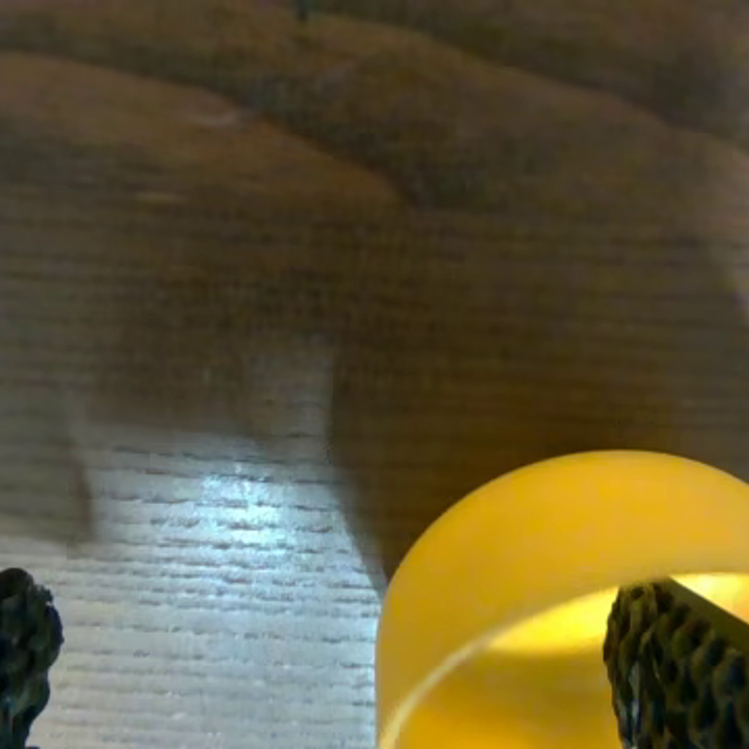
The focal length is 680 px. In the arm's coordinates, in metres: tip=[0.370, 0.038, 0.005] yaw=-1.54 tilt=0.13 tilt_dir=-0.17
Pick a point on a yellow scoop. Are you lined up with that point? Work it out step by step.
Yellow scoop: pixel (598, 521)
Where the gripper would land: (330, 551)
Gap right in the image ≈ 0.030 m
Gap up in the image ≈ 0.021 m
Image right, in the arm's axes = (cos(yaw), sin(yaw)) = (cos(-1.54), sin(-1.54)) = (0.031, -1.000)
Image up, in the arm's axes = (-sin(yaw), cos(yaw)) = (1.000, 0.031)
Move = gap right × image right + gap up × image up = 0.030 × (0.031, -1.000) + 0.021 × (1.000, 0.031) = (0.022, -0.029) m
Goal = tip + move = (0.370, 0.038) + (0.022, -0.029) = (0.392, 0.009) m
Length of the move = √(0.022² + (-0.029)²) = 0.036 m
Lined up (within 0.02 m)? 0.036 ≥ 0.02, so no
